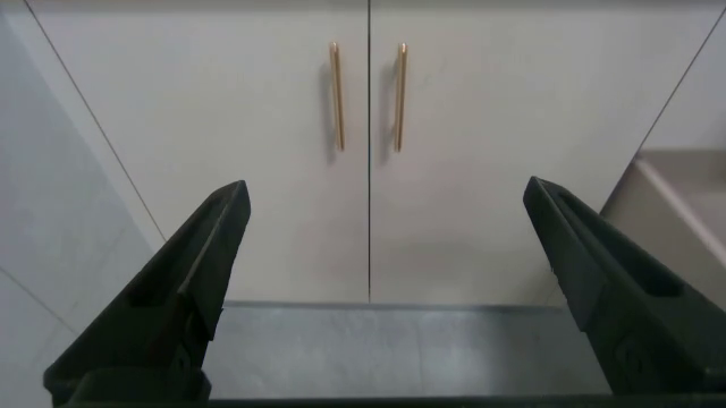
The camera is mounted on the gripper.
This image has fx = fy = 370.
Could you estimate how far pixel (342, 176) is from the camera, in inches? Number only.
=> 24
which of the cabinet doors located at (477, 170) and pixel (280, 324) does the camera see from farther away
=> pixel (280, 324)
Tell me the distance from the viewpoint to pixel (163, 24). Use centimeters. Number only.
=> 45
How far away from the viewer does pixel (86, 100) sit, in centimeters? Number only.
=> 52
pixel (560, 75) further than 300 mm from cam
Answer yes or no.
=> yes
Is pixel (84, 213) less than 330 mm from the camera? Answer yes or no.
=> no
